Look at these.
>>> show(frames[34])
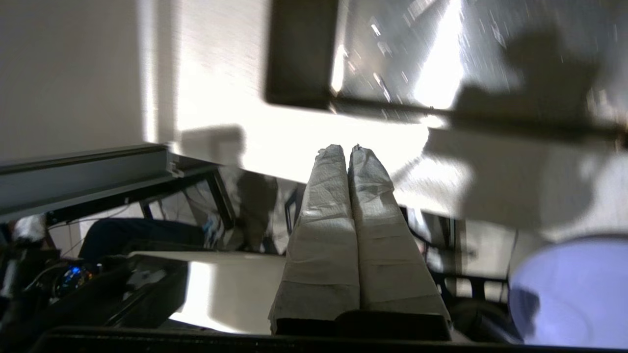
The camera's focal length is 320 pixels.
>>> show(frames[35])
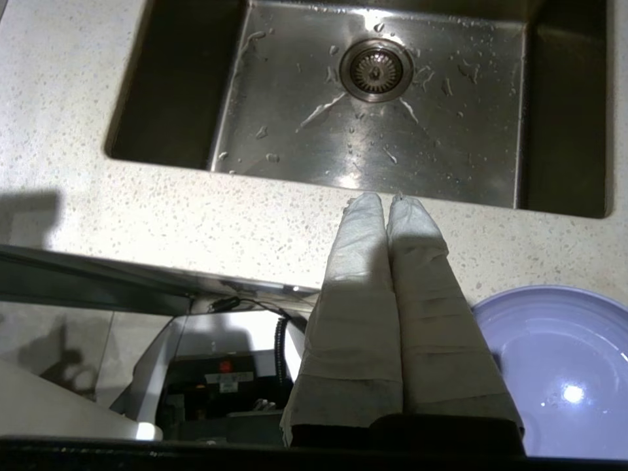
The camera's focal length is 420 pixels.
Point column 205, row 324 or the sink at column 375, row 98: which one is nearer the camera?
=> the sink at column 375, row 98
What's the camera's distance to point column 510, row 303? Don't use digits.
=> three hundred forty-five millimetres
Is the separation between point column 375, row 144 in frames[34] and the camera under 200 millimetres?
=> no
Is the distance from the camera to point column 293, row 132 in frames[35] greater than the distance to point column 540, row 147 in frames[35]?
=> yes
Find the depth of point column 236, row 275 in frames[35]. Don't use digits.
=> four hundred millimetres
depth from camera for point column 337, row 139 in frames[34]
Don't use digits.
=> four hundred one millimetres
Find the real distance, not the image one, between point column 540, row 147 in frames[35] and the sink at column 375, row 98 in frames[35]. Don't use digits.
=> two hundred sixty-five millimetres
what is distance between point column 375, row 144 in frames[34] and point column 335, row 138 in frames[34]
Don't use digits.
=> fifty-two millimetres
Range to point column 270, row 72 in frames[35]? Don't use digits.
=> seven hundred seventeen millimetres
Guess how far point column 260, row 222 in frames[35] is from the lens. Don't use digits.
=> four hundred nine millimetres
